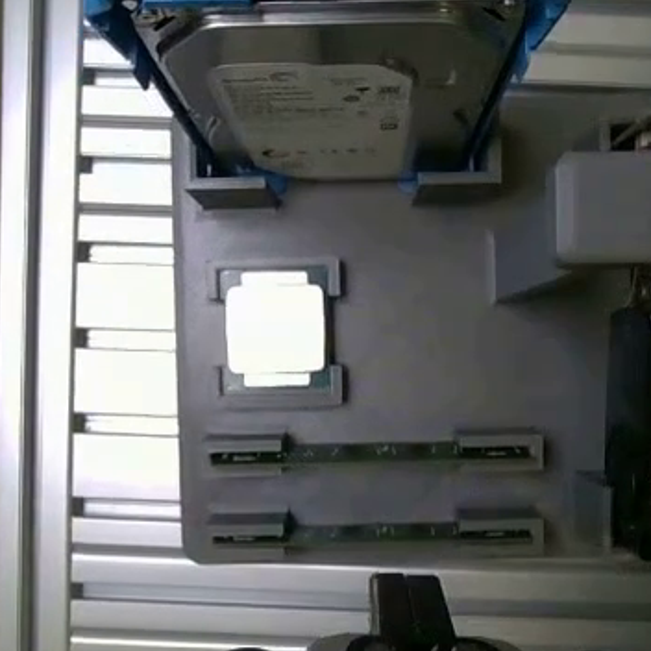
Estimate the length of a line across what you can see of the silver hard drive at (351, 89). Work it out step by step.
Real size ≈ 9.7 cm
Opposite edges: (180, 95), (500, 85)
Size in the image = √((500 - 180)² + (95 - 85)²) = 320 px
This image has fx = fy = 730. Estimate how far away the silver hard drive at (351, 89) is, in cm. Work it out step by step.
Distance = focal length · real size / size in the image = 730 · 9.7 / 320 = 22.1 cm
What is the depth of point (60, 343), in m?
0.34
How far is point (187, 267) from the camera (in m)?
0.32
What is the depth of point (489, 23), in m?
0.18
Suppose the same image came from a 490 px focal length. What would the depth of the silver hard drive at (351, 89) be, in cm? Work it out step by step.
Distance = focal length · real size / size in the image = 490 · 9.7 / 320 = 14.9 cm
